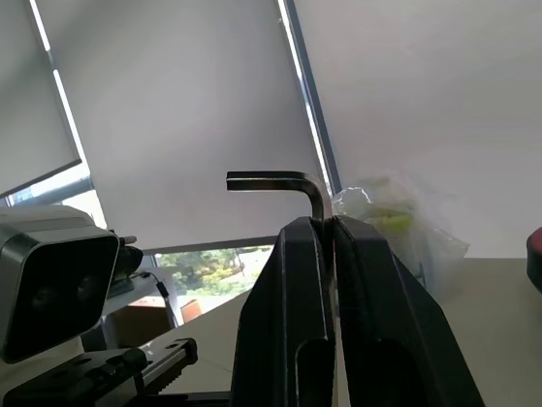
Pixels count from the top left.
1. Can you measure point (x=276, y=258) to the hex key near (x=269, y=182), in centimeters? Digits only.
3.4
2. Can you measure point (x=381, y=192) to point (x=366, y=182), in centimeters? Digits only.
4.8
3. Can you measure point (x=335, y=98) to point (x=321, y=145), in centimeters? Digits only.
11.1
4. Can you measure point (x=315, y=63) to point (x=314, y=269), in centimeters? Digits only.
84.0
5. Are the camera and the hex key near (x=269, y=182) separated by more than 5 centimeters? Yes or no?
yes
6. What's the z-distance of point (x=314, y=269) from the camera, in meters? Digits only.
0.071
